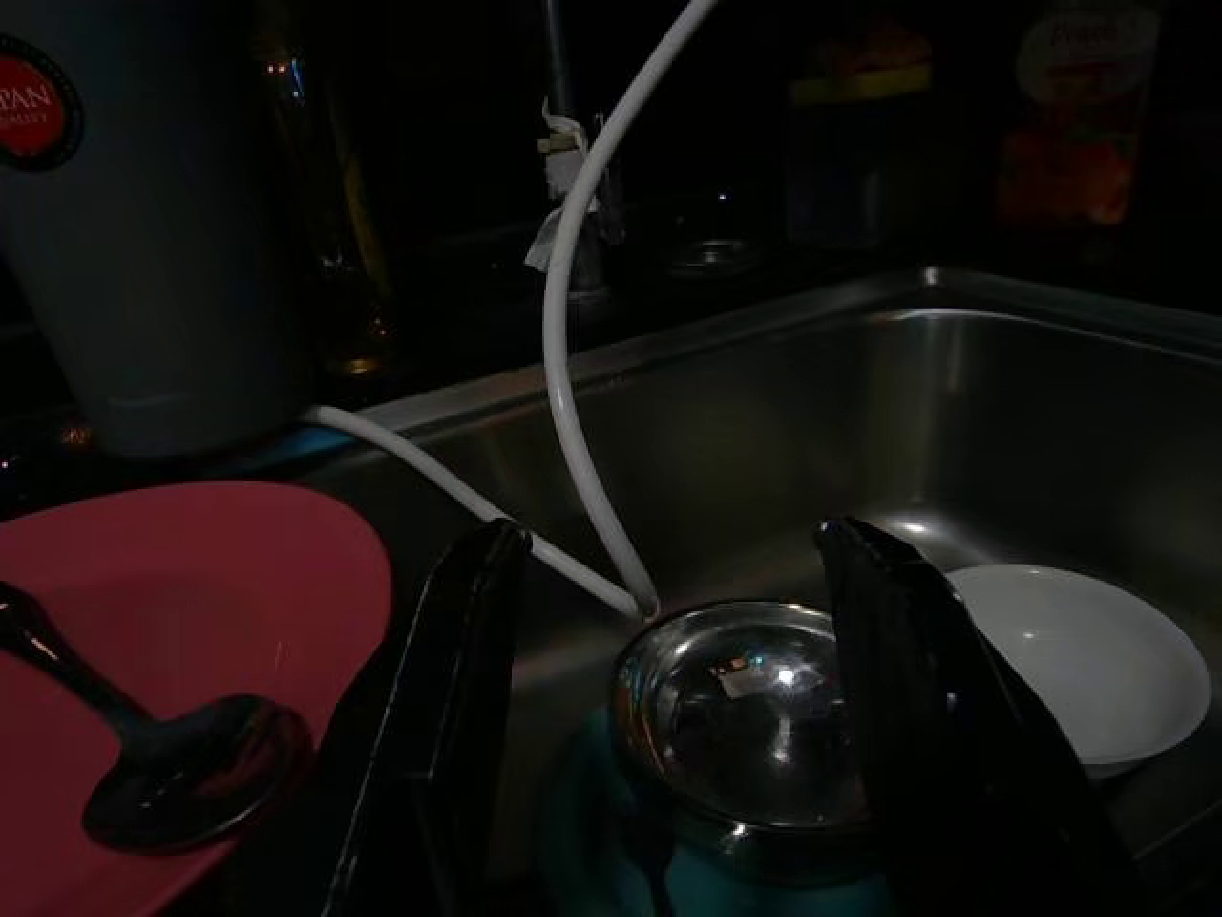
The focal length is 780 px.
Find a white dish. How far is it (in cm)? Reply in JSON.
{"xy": [1117, 673], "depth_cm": 42.6}
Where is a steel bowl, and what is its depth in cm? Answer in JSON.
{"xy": [728, 705], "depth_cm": 41.0}
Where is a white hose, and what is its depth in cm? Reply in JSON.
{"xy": [625, 558], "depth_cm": 34.0}
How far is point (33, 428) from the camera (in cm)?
41.8
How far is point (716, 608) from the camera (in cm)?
43.4
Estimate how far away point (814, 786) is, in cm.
38.3
